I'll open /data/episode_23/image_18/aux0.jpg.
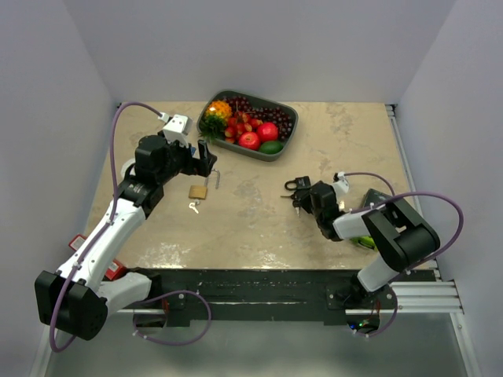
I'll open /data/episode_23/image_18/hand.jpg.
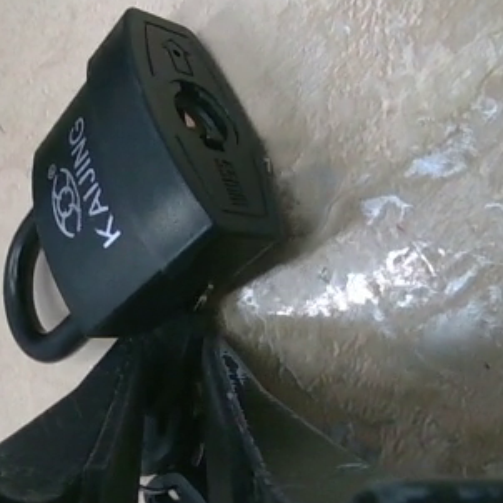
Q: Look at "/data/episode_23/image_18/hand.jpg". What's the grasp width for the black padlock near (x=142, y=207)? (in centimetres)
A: 5.0
